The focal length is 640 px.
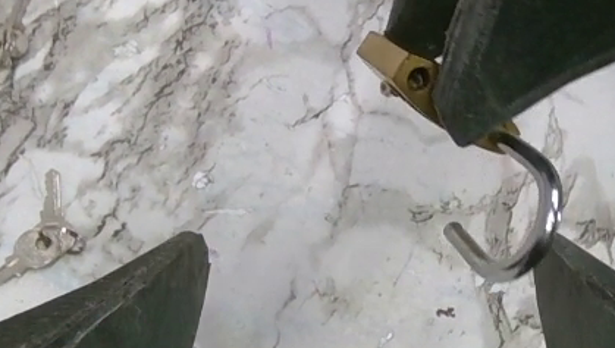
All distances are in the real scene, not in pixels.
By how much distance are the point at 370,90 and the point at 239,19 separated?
72 millimetres

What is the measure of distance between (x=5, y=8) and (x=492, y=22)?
0.760ft

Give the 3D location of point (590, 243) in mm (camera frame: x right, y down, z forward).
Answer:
(150, 37, 320)

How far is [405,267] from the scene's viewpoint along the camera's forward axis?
286 mm

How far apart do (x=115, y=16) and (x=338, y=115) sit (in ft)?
0.358

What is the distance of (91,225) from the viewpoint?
0.258 metres

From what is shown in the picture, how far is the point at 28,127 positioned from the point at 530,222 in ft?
0.759

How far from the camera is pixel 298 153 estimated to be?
0.966ft

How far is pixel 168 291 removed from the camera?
127 millimetres

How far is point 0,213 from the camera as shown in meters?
0.252

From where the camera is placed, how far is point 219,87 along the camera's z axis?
0.974 ft

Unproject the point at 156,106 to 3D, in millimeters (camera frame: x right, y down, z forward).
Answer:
(-64, -29, 285)

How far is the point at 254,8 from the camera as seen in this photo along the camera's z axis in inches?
12.61

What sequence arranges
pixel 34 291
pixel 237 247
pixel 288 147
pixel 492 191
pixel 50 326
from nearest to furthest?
pixel 50 326 → pixel 34 291 → pixel 237 247 → pixel 288 147 → pixel 492 191

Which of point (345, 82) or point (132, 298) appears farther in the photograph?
point (345, 82)

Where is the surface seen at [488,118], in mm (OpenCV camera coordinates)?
(40, -12, 137)

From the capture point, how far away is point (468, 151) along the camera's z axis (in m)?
0.321

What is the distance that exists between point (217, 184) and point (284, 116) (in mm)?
46

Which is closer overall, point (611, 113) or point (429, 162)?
point (429, 162)

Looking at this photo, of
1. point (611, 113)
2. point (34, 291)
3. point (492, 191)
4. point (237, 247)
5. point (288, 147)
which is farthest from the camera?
point (611, 113)

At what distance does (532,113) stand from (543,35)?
229mm

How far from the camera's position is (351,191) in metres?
0.294

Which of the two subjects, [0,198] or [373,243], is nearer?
[0,198]
